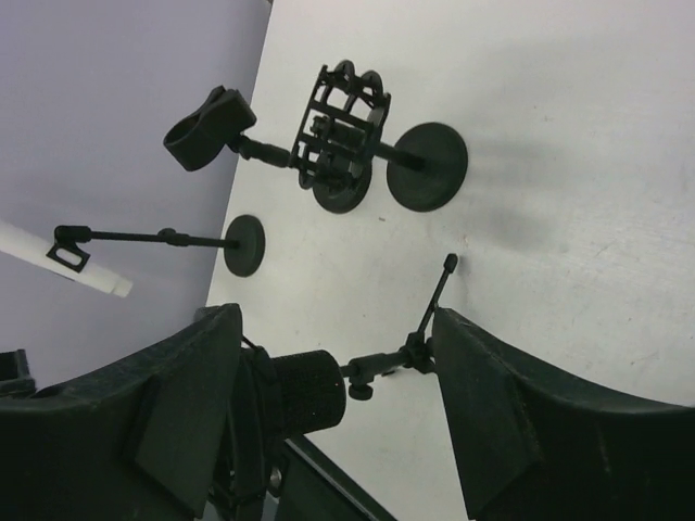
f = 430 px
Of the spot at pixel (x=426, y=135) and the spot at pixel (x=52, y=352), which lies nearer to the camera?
the spot at pixel (x=426, y=135)

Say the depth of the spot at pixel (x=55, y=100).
approx. 26 inches

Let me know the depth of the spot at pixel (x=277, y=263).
approx. 29 inches

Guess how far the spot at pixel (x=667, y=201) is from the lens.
approx. 14 inches

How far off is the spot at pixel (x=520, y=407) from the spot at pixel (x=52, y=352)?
approx. 35 inches

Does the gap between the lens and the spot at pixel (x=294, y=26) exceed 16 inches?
yes

